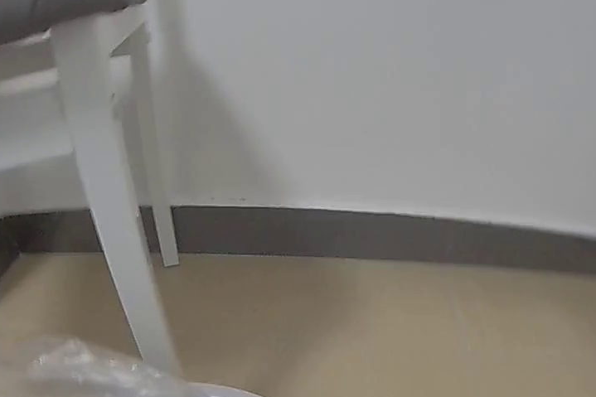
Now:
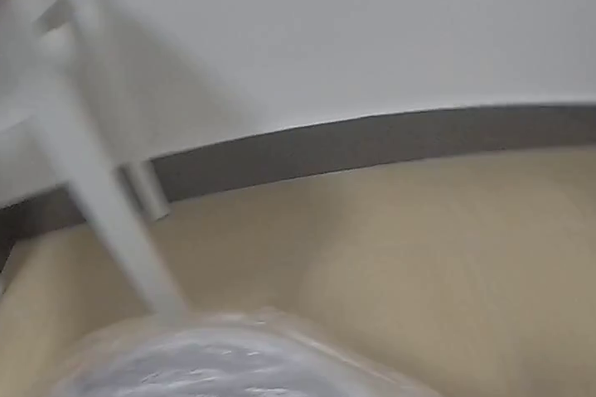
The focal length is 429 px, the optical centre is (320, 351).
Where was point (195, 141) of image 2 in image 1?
[222, 199]
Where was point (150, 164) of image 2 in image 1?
[174, 211]
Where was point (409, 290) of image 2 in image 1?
[402, 392]
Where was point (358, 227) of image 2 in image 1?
[363, 319]
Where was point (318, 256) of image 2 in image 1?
[319, 340]
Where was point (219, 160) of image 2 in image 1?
[241, 223]
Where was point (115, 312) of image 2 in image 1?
[105, 348]
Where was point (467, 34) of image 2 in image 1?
[503, 153]
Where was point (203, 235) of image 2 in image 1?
[209, 293]
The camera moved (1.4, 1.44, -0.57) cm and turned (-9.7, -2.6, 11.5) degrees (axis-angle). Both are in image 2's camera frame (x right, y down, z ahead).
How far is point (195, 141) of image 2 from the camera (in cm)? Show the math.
Match in image 1: (222, 199)
Lens distortion: too large to triangulate
Depth ≈ 61.5 cm
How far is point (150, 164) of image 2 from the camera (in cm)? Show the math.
Match in image 1: (174, 211)
Lens distortion: too large to triangulate
Depth ≈ 63.0 cm
